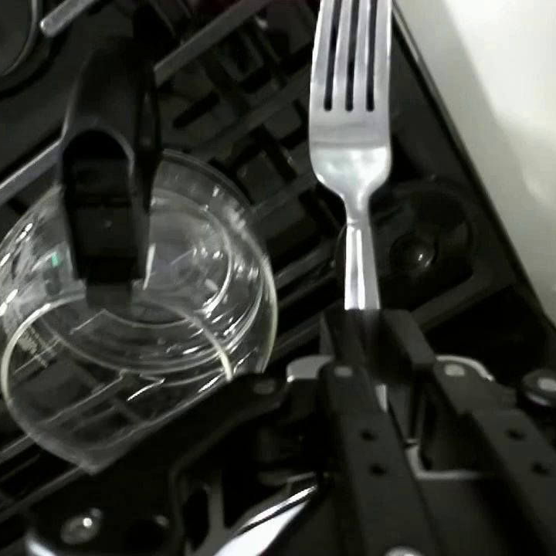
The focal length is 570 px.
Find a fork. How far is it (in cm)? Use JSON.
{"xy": [350, 146], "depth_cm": 18.3}
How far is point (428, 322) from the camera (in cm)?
46.4
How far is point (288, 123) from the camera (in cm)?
37.1
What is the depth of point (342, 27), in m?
0.19
